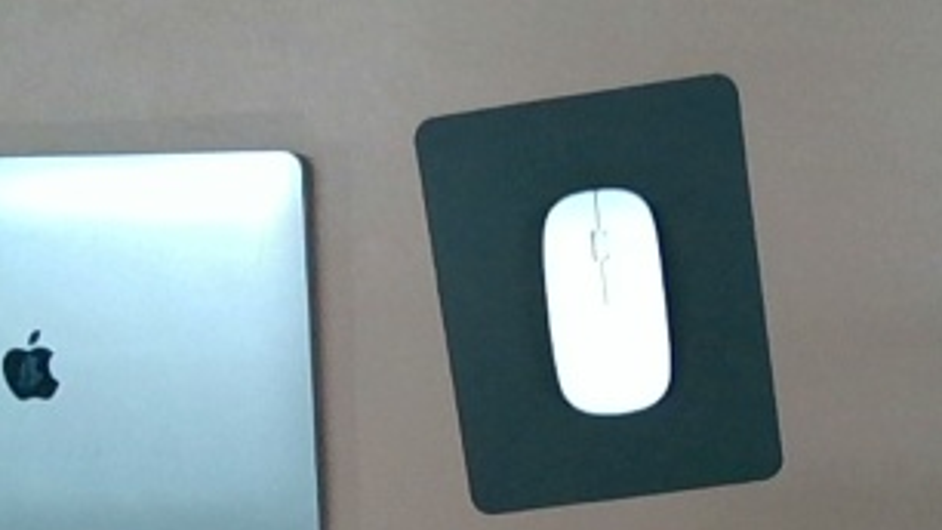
To grasp the white mouse at x=601, y=235, the gripper must open about 5.7 centimetres.
The distance from the silver laptop at x=26, y=355 to the white mouse at x=601, y=235 is 31.0 centimetres.
The maximum extent of the white mouse at x=601, y=235 is roughly 11.1 centimetres.
